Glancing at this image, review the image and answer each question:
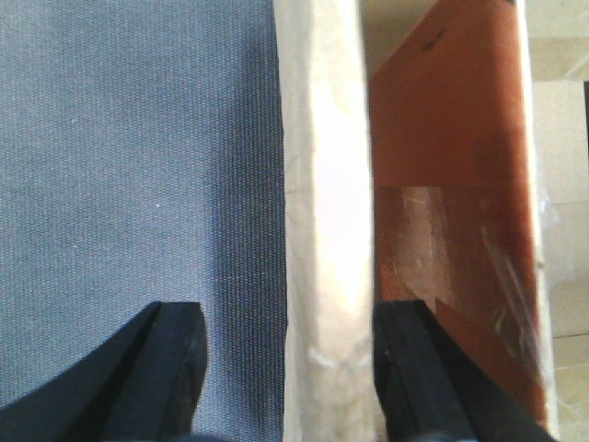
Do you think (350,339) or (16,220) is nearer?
(350,339)

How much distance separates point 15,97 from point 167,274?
0.419ft

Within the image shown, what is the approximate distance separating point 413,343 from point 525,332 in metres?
0.043

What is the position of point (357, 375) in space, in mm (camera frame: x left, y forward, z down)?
(-13, 83, 32)

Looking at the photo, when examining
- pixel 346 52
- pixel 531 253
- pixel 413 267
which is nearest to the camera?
pixel 346 52

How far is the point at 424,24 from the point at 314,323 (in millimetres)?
120

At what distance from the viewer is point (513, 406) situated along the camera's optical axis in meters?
0.076

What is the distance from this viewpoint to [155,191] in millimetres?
252

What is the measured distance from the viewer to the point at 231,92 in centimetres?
25.8

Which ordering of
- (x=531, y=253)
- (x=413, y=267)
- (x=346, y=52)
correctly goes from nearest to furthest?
(x=346, y=52) → (x=531, y=253) → (x=413, y=267)

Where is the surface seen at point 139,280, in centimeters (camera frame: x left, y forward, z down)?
(8.0, 25.3, 4.4)

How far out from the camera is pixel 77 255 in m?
0.249

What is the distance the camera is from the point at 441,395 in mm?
79

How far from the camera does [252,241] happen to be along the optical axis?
0.841 feet

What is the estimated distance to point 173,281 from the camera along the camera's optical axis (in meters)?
0.254

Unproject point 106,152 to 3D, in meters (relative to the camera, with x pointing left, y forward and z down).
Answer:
(0.098, 0.252, -0.026)

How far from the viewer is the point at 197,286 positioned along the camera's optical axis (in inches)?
10.02

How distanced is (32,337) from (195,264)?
9.5 cm

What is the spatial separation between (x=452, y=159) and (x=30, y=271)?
22.2cm

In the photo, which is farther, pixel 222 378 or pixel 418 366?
pixel 222 378

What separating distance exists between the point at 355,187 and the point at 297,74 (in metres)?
0.028

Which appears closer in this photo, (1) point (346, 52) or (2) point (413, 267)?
(1) point (346, 52)

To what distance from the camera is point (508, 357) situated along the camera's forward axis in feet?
0.417
